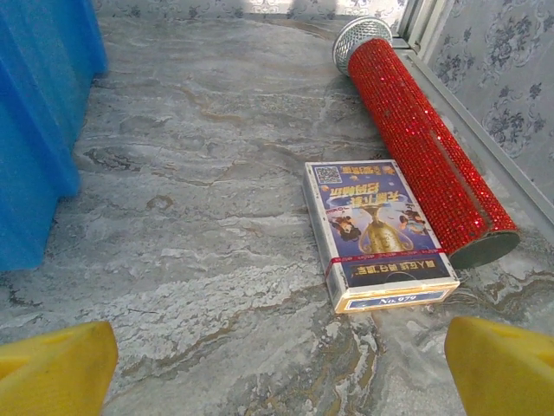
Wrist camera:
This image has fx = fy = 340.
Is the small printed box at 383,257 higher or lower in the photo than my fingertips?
Higher
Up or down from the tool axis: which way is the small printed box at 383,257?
Down
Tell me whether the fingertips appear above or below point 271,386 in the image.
Above
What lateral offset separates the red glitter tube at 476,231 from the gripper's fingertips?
Right: 3.7 inches
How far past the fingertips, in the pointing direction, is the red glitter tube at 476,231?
~2.8 inches
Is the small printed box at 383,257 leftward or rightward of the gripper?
Right
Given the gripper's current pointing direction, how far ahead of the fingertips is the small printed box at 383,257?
~2.8 inches
